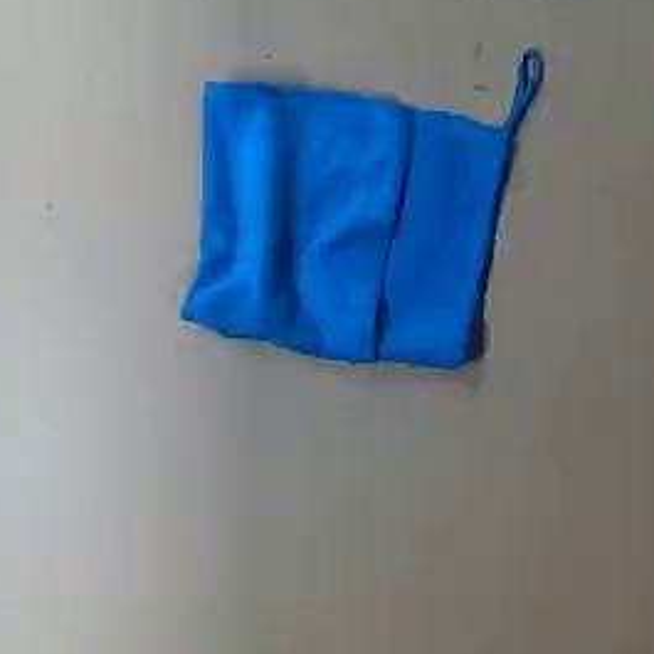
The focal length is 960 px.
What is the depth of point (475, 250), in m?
0.56
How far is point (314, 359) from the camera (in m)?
0.57
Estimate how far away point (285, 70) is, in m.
0.55
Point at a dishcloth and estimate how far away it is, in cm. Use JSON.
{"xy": [354, 223], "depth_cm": 55.1}
